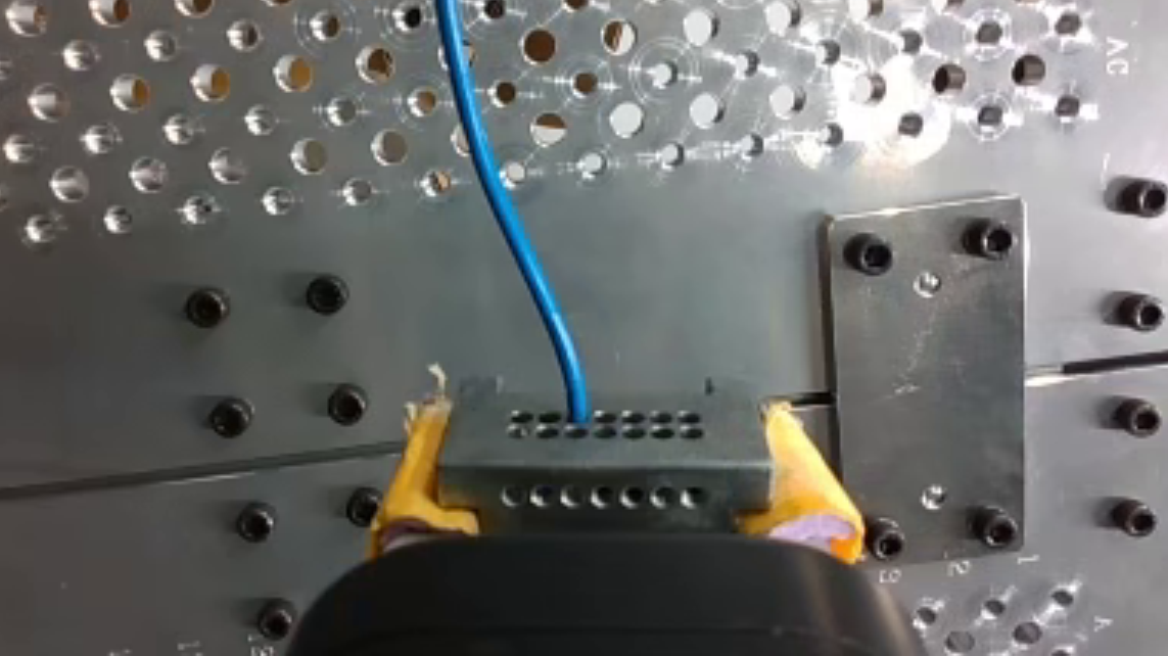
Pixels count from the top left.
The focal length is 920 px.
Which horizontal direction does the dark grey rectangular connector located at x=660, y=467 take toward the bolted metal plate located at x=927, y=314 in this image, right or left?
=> Right
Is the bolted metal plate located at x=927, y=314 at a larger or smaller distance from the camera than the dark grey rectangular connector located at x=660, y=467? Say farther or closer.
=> Farther
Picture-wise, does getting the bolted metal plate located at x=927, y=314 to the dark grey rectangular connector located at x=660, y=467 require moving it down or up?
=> Down
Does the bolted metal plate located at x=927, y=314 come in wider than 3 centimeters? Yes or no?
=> Yes
